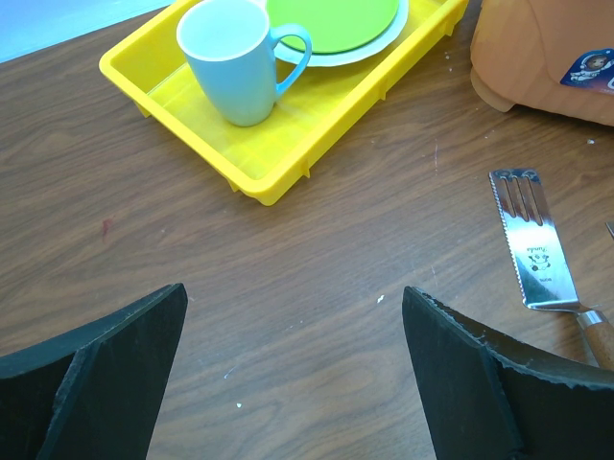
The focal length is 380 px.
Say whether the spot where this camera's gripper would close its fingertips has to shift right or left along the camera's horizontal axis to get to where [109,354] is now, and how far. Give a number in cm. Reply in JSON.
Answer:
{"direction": "left", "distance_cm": 4.3}

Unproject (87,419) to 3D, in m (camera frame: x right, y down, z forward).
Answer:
(-0.051, 0.042, 0.084)

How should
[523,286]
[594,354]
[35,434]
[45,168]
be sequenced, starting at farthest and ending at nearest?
[45,168], [523,286], [594,354], [35,434]

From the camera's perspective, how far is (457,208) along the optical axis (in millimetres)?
361

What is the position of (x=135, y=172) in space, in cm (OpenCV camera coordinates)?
(-19.1, -6.5, 40.1)

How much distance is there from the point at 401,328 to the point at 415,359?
0.20 meters

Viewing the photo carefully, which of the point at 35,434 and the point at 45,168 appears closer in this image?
the point at 35,434

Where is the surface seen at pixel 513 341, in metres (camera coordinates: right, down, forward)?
(0.049, 0.027, 0.091)

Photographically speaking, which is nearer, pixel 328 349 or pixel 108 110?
pixel 328 349

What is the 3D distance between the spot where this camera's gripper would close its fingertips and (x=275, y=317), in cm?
19.4

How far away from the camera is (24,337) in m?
0.34

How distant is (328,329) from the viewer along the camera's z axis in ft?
1.07

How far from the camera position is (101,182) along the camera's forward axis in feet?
1.31

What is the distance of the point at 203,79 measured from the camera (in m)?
0.34

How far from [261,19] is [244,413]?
34.1 cm

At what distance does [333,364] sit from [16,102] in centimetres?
48.5

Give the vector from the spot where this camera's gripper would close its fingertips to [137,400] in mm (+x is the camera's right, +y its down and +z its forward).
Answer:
(-43, 24, -41)

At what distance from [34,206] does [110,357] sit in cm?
39.3

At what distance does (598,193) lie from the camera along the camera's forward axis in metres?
0.36

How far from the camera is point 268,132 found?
0.41 metres

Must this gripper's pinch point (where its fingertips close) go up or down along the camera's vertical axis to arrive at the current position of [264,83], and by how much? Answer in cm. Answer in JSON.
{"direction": "up", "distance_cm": 16.9}

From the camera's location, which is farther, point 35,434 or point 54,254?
point 54,254

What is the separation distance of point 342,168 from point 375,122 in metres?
0.07

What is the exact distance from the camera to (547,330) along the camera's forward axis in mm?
315

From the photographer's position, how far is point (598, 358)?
0.28 meters

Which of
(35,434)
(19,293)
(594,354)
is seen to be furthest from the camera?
(19,293)

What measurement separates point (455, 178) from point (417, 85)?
123 millimetres
